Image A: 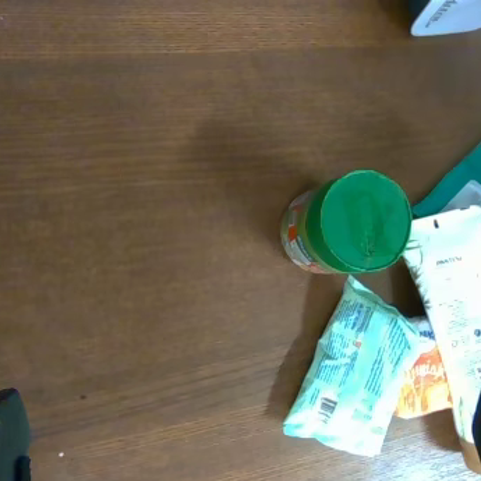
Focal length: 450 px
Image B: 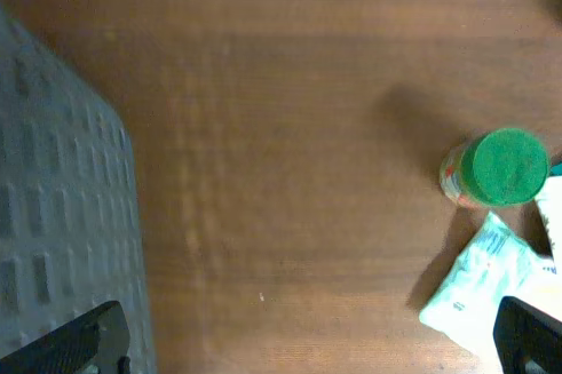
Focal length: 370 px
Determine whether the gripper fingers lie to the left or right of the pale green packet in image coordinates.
left
